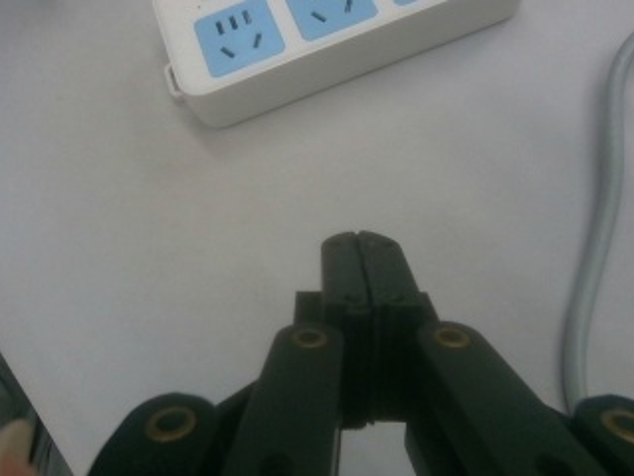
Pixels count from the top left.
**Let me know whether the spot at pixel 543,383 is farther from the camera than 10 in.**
no

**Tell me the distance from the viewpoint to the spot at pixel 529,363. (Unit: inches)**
around 6.5 in

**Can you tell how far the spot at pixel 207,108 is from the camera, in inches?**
around 7.5 in

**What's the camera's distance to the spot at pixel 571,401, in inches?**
around 6.2 in

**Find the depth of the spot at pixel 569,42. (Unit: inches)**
around 8.0 in

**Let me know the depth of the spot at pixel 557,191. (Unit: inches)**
around 7.2 in

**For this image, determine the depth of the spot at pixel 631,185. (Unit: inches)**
around 7.1 in

